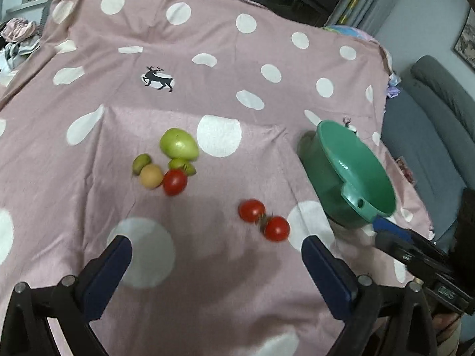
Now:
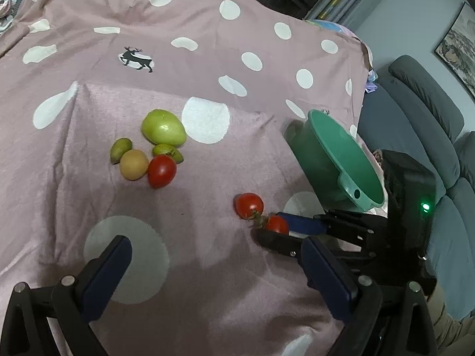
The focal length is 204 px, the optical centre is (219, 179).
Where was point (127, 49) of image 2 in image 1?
[149, 69]
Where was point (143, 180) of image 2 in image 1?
[159, 189]
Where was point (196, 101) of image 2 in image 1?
[209, 118]
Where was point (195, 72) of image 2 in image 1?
[213, 88]
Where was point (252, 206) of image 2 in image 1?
[254, 212]
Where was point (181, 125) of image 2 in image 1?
[194, 142]
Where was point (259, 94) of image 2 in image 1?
[277, 106]
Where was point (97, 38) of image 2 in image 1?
[121, 58]
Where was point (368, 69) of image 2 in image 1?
[388, 73]
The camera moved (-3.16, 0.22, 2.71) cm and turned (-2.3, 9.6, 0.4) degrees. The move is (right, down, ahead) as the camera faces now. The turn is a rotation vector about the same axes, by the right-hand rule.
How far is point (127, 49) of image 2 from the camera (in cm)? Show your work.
Match in image 1: (149, 69)
Lens distortion: too large to triangulate
Depth by eye ≈ 29.8 cm
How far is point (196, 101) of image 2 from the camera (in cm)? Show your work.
Match in image 1: (209, 118)
Lens distortion: too large to triangulate
Depth by eye ≈ 24.2 cm
